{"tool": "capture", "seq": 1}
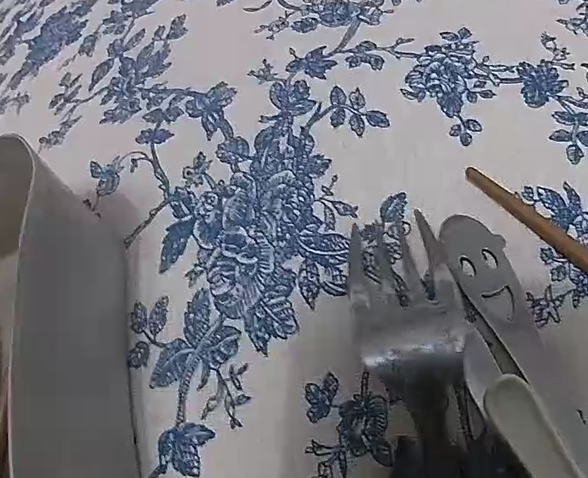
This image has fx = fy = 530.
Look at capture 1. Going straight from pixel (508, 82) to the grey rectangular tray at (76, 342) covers 16 cm.
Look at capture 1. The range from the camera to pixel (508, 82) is 17 cm.
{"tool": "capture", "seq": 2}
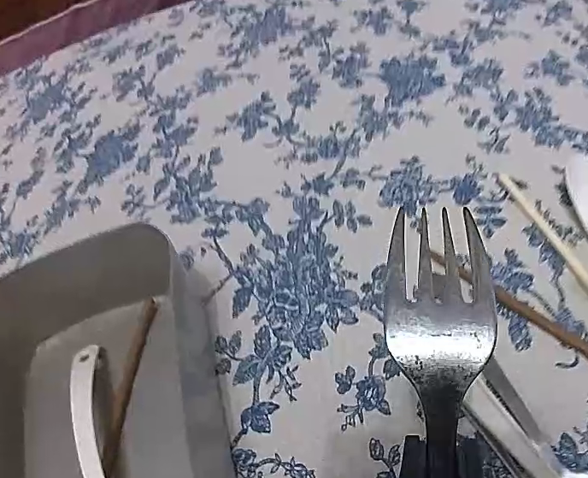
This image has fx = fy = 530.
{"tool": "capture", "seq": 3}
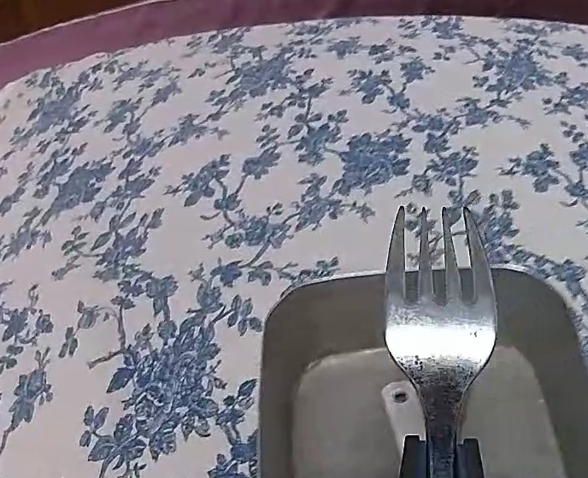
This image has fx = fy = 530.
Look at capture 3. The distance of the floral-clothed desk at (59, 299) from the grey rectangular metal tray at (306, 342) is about 18 cm.
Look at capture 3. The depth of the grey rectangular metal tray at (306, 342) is 23 cm.
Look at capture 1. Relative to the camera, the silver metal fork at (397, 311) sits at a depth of 13 cm.
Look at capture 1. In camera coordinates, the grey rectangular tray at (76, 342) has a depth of 13 cm.
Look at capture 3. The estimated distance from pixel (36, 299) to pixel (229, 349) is 15 cm.
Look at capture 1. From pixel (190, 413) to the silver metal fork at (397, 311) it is 7 cm.
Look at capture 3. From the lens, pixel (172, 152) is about 40 cm away.
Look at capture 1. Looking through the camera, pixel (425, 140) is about 17 cm away.
